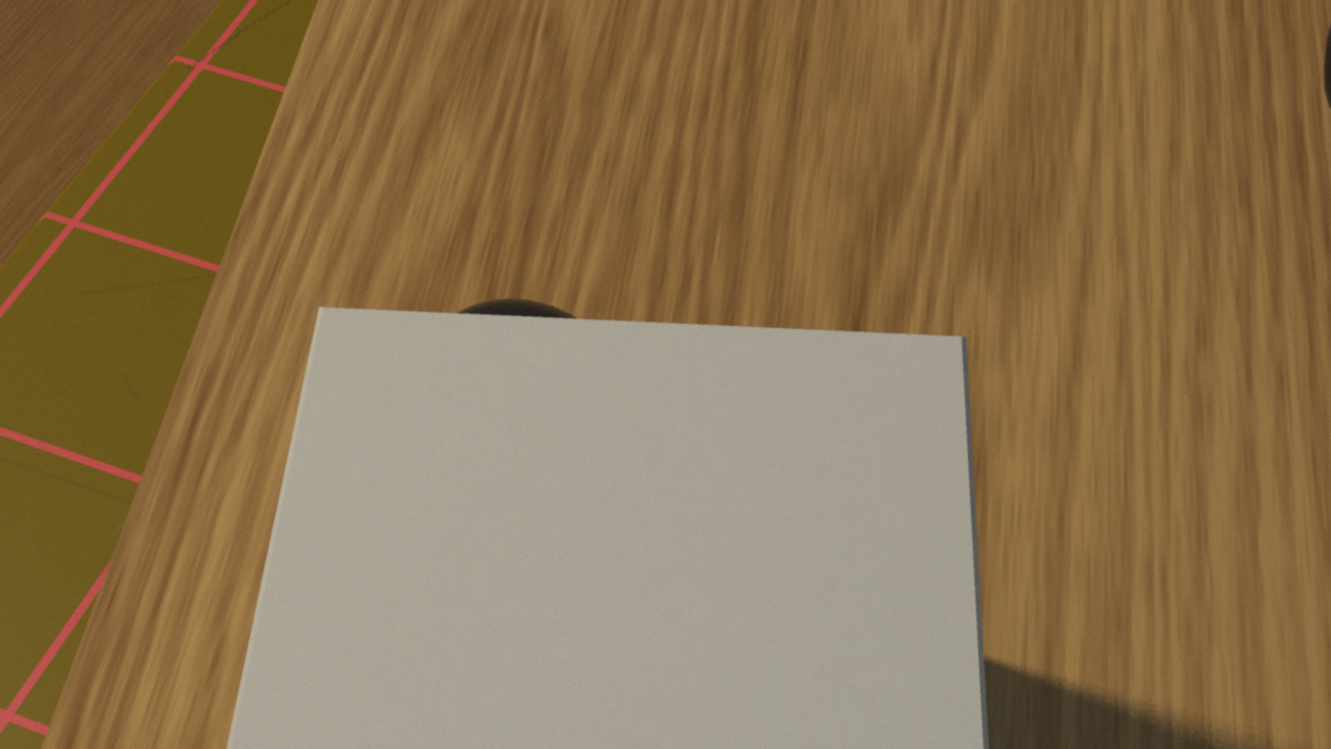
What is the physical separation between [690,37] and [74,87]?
1256mm

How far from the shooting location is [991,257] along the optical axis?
418 millimetres

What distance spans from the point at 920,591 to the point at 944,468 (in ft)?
0.068

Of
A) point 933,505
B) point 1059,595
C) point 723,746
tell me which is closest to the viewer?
point 723,746

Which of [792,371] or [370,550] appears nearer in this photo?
[370,550]

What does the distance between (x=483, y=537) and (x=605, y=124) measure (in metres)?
0.180

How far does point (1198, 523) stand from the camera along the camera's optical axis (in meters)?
0.377

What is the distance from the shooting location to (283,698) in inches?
10.30

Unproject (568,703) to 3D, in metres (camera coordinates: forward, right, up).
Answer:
(0.262, -0.012, -0.041)

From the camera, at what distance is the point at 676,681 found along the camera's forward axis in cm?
26.4

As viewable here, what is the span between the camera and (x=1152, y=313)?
16.10 inches

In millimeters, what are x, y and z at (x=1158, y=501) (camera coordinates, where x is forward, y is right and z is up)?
(380, 88, -23)

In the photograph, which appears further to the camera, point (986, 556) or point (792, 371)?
point (986, 556)

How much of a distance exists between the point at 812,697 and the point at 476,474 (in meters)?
0.055

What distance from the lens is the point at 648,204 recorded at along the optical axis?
426 millimetres

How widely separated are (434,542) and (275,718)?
32 millimetres

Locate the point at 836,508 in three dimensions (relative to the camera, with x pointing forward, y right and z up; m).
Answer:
(0.281, 0.023, -0.018)

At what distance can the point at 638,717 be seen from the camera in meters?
0.260

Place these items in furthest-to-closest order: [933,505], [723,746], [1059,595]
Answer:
1. [1059,595]
2. [933,505]
3. [723,746]

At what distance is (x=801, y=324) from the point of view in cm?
40.6

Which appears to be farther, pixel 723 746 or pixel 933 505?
pixel 933 505

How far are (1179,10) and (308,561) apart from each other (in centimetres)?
27.0

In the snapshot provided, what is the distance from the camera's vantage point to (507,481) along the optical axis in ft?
0.931
